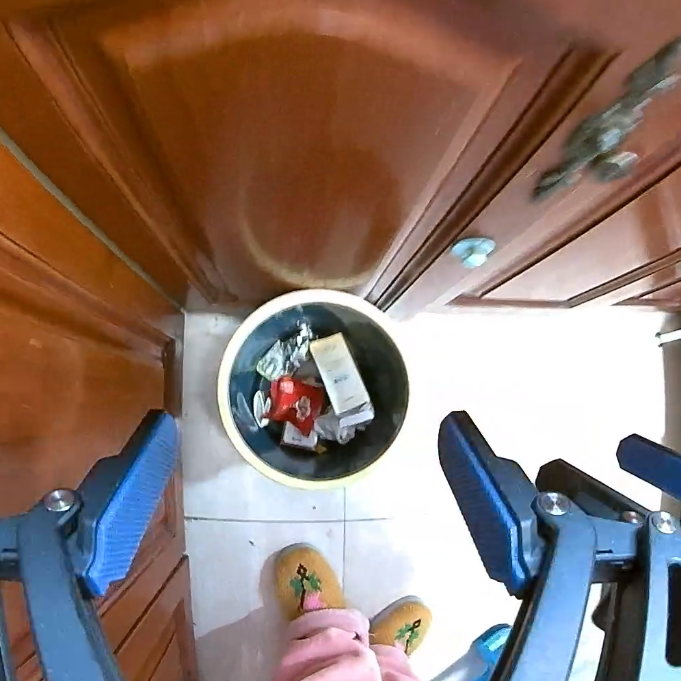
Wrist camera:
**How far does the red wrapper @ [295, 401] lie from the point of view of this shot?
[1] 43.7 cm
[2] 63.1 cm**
2

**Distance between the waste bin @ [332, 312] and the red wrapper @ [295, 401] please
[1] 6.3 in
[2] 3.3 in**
1

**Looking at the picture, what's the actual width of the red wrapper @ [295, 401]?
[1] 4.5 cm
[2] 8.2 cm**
2

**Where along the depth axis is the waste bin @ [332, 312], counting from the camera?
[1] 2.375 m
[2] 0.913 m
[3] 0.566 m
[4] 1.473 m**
3

